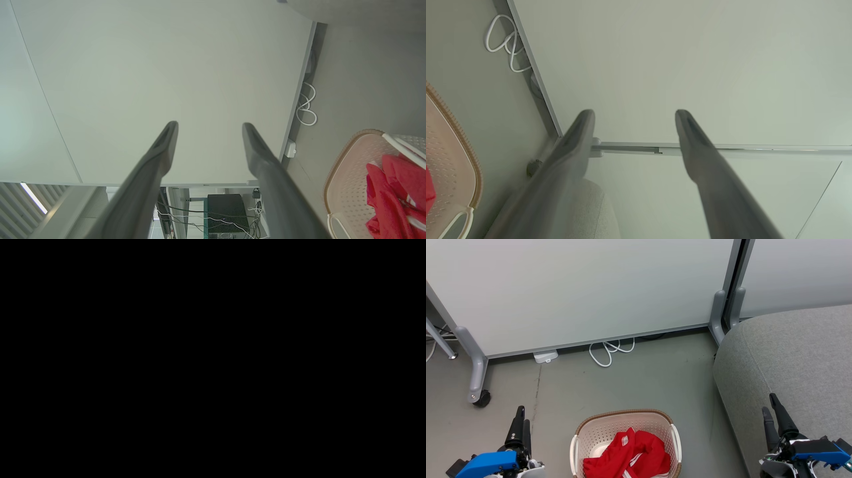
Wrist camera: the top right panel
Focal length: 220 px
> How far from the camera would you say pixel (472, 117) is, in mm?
588
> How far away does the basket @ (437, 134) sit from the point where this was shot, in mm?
384
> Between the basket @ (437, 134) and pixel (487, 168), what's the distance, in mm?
302
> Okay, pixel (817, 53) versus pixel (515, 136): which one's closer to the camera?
pixel (817, 53)
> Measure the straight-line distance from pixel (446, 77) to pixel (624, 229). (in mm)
1246
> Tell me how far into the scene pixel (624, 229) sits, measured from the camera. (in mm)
1401
